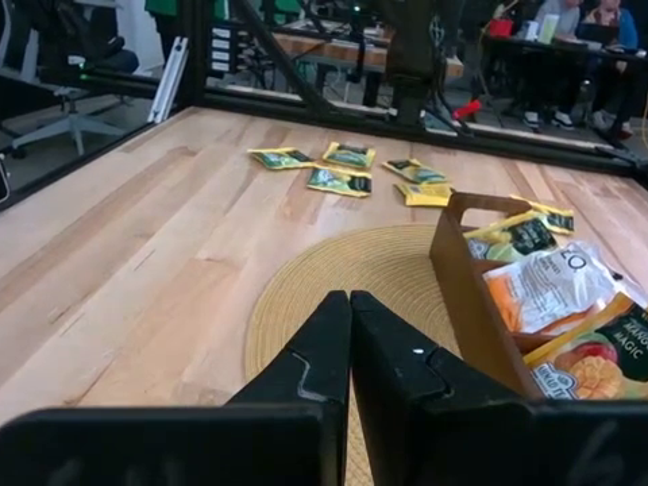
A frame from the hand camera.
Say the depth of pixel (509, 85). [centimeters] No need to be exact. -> 350 cm
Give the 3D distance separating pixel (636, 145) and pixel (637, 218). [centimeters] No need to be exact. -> 353 cm
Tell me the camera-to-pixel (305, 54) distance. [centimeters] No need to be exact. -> 157 cm
